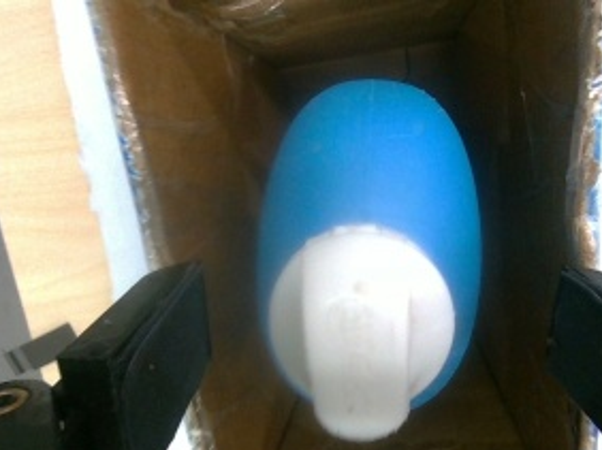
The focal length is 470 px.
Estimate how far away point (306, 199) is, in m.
0.095
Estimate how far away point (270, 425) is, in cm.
16.6
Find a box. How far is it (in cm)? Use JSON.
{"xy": [216, 65], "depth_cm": 15.6}
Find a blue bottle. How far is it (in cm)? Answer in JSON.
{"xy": [370, 229], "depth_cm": 8.3}
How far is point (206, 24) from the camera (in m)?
0.151
